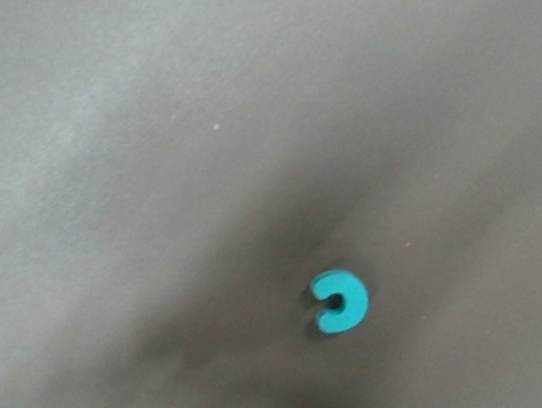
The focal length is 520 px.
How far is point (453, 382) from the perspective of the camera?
0.739 feet

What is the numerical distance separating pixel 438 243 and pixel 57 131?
0.516 ft

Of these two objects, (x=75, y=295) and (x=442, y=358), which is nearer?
(x=75, y=295)

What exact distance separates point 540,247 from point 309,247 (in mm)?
104

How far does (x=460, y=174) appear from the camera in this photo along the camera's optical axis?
216 mm

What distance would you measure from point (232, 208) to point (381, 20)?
9.3cm

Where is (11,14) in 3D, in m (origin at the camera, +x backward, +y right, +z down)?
(-0.183, -0.091, -0.066)

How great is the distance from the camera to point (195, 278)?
20.2 cm

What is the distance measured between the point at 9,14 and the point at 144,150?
0.065 metres

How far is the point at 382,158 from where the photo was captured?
0.210 meters

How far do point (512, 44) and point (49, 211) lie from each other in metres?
0.194

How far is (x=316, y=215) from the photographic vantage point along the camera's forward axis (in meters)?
0.208

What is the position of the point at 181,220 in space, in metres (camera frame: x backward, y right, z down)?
(-0.200, -0.035, 0.007)

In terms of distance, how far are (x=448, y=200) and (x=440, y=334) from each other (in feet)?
0.191

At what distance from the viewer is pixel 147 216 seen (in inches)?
7.77

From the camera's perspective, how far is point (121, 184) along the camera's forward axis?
0.195 meters

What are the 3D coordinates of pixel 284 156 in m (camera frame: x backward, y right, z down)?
(-0.204, 0.005, -0.018)

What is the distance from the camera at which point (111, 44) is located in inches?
7.47

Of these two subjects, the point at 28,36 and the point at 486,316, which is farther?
the point at 486,316

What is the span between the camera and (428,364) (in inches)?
8.75

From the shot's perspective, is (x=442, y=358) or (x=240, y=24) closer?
(x=240, y=24)
